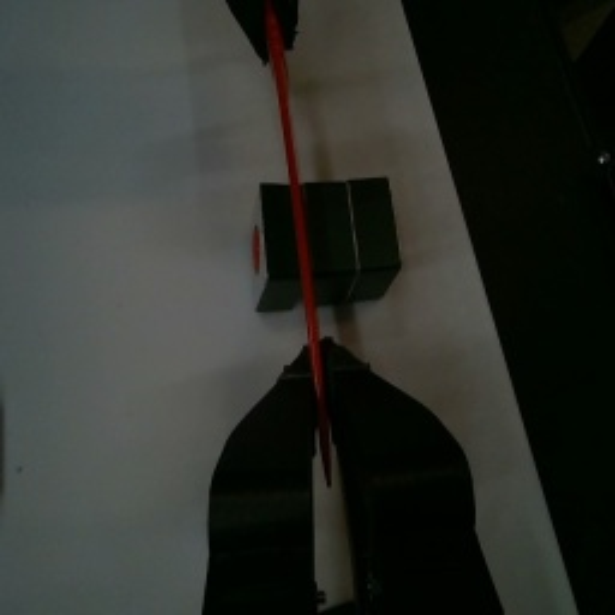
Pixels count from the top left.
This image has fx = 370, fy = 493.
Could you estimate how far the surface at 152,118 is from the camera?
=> 20.6 cm.
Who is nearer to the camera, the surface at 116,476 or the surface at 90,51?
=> The surface at 116,476.
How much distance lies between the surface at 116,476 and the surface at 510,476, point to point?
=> 18.2 cm.
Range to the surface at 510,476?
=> 17.3 cm.
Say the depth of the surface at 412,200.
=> 20.2 cm.
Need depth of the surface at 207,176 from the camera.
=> 19.9 cm.
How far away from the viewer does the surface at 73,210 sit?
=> 19.2 cm.
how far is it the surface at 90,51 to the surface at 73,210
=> 7.6 cm.
